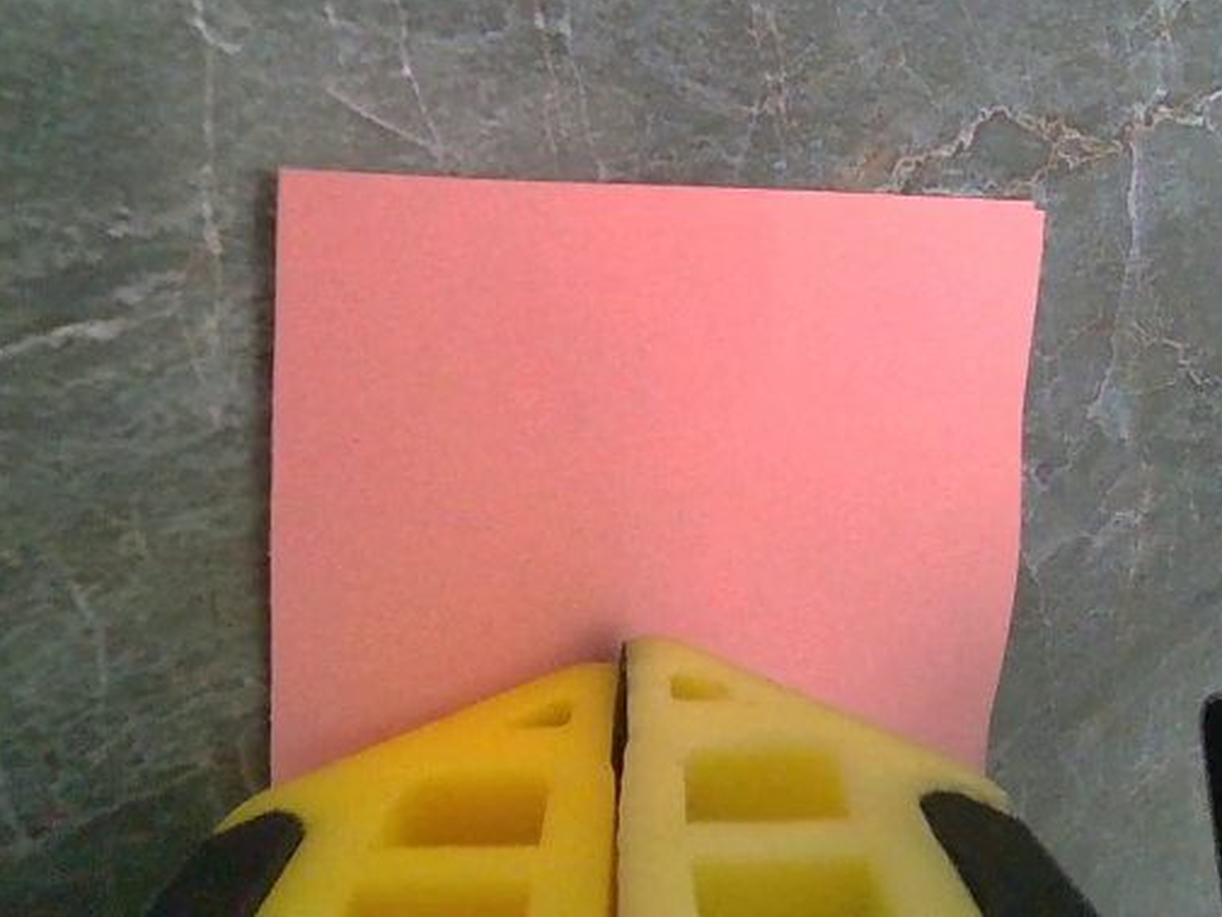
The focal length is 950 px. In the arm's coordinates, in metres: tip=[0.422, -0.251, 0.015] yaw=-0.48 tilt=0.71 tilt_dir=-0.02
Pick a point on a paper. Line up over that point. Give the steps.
Paper: at (579, 419)
Spot straight below the gripper: (627, 687)
Error right in the picture: about -0.004 m
Error up in the picture: about 0.028 m
Picture right, in the arm's axes = (cos(yaw), sin(yaw)) = (cos(-0.48), sin(-0.48)) = (0.887, -0.462)
Picture up, in the arm's axes = (-sin(yaw), cos(yaw)) = (0.462, 0.887)
Move = error right * picture right + error up * picture up = -0.004 * (0.887, -0.462) + 0.028 * (0.462, 0.887) = (0.009, 0.027) m
New position = tip + move = (0.422, -0.251) + (0.009, 0.027) = (0.431, -0.224) m
Length of the move = sqrt(0.009^2 + 0.027^2) = 0.028 m
Lined up to begin with (within 0.02 m)? 0.028 >= 0.02, so no
